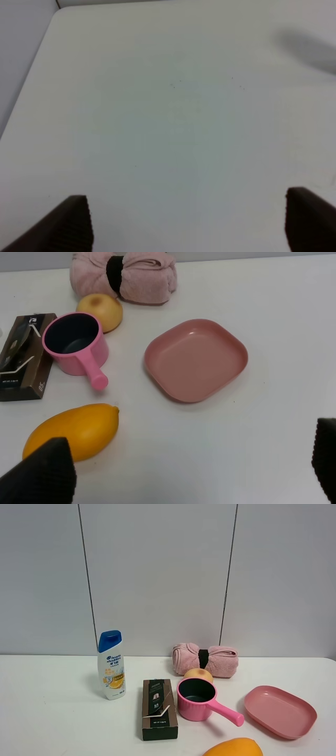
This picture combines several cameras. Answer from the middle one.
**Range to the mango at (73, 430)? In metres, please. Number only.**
0.384

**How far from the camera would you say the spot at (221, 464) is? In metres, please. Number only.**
0.391

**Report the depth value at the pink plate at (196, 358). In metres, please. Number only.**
0.497

